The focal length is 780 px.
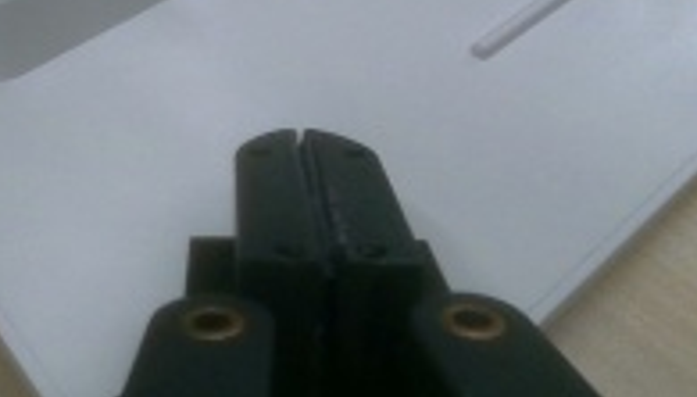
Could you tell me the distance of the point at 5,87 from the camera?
0.125m

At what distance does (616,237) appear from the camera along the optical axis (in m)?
0.126

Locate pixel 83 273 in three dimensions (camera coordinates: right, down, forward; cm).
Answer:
(-3.9, 1.1, 11.0)

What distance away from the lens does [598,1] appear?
155mm

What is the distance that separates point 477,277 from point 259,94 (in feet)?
0.152

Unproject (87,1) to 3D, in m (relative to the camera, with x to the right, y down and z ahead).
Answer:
(-0.045, -0.034, 0.128)

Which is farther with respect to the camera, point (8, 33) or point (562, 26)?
point (562, 26)

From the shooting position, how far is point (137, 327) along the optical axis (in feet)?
0.351

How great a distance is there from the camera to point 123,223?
11.5 cm

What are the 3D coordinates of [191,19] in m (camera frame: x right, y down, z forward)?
(-0.029, -0.033, 0.139)

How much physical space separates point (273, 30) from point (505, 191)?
49 millimetres

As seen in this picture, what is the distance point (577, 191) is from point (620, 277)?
1.9 cm

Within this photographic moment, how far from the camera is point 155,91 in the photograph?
129 millimetres

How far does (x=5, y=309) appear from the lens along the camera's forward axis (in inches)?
4.16

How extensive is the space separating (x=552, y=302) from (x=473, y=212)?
1.7cm

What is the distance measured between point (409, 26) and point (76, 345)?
0.081m

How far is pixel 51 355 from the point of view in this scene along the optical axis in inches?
4.07

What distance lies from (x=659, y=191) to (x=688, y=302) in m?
0.020

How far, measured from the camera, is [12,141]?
0.392 ft

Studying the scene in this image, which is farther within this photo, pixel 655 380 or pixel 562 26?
pixel 562 26
